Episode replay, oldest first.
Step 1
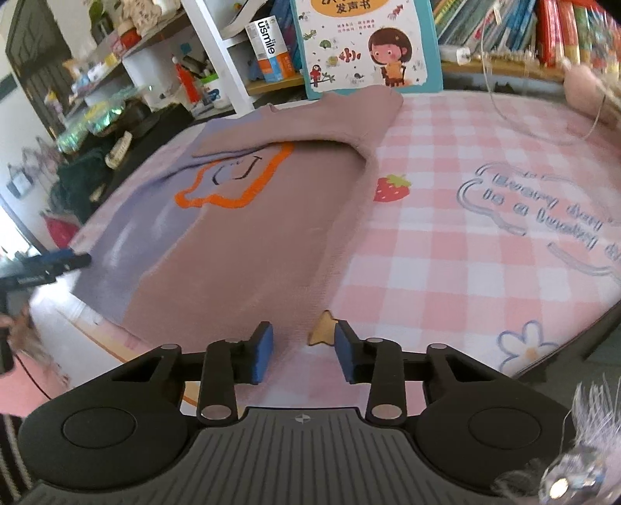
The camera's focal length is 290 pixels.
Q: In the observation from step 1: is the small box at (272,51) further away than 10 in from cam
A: Yes
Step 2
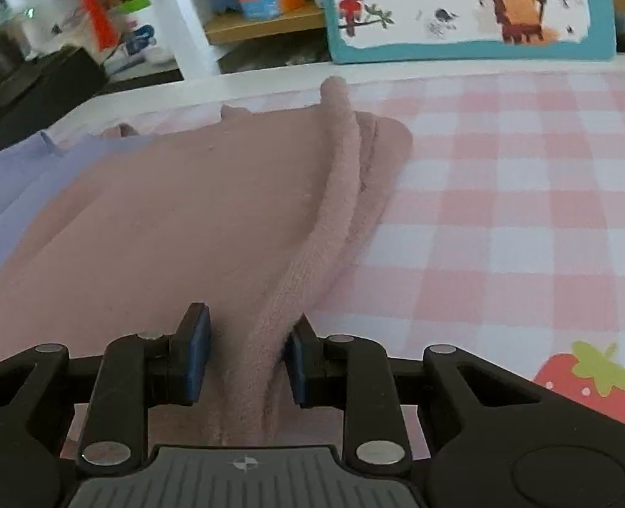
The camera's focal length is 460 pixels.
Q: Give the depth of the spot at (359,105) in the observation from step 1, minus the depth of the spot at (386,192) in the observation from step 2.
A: 4.7 in
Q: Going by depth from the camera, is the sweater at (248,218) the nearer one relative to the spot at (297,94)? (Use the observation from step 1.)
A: Yes
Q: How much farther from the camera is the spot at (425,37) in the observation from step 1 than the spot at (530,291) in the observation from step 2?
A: 6.2 in
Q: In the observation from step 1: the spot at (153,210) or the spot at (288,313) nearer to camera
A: The spot at (288,313)
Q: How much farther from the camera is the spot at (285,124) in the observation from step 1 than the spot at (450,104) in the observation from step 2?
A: 3.9 in
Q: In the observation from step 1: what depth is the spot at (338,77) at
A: About 16.8 in
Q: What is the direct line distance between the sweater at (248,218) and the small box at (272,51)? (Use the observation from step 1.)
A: About 16.7 in
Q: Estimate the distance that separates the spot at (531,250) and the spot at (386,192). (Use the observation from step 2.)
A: About 3.1 in
